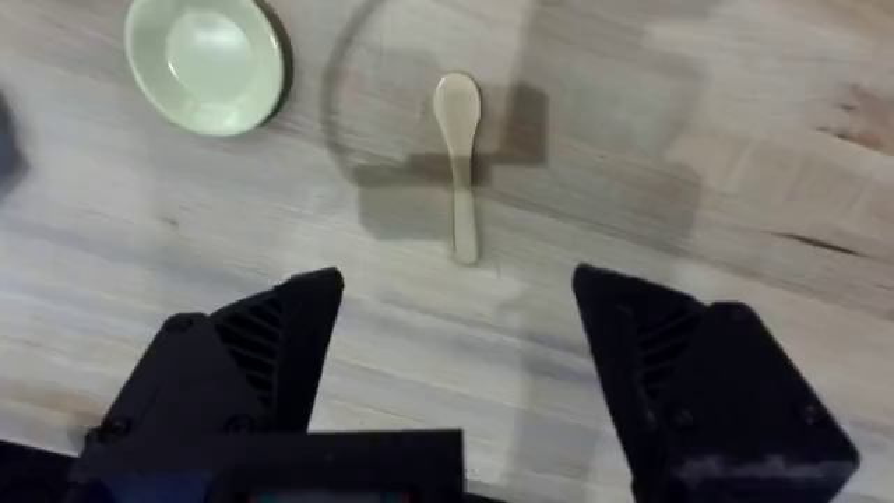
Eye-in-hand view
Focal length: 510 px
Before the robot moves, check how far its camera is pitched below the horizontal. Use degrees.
Roughly 63°
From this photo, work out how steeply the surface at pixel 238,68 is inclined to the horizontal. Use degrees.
Roughly 2°
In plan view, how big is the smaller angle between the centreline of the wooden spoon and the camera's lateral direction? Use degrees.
Roughly 88°
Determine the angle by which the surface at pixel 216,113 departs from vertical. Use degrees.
Roughly 67°
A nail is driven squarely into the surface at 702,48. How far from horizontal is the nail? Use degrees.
Roughly 90°
